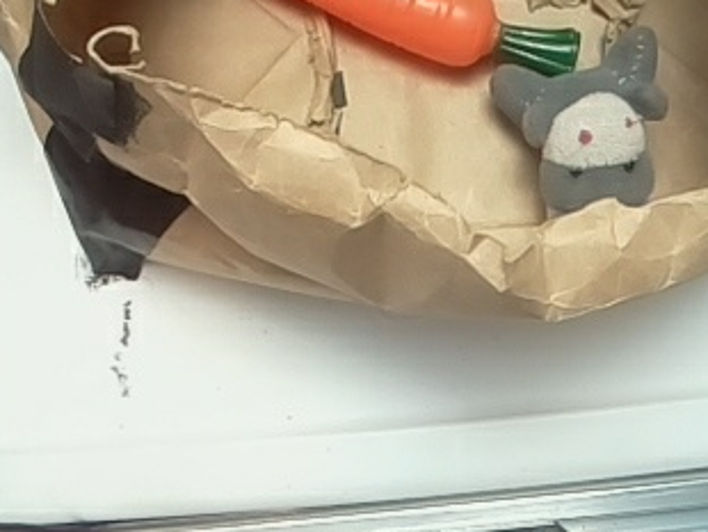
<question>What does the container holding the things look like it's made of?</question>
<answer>It looks like it's made of crumpled brown paper.</answer>
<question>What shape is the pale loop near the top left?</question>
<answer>A small, open curl</answer>
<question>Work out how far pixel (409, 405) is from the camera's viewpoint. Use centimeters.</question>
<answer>~28.3 centimetres</answer>
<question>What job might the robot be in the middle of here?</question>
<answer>Possibly putting toys in or taking them out</answer>
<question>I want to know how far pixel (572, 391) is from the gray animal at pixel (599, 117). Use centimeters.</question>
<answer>~10.3 centimetres</answer>
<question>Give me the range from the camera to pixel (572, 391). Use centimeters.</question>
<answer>~28.0 centimetres</answer>
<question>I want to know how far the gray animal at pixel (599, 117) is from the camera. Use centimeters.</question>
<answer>~23.9 centimetres</answer>
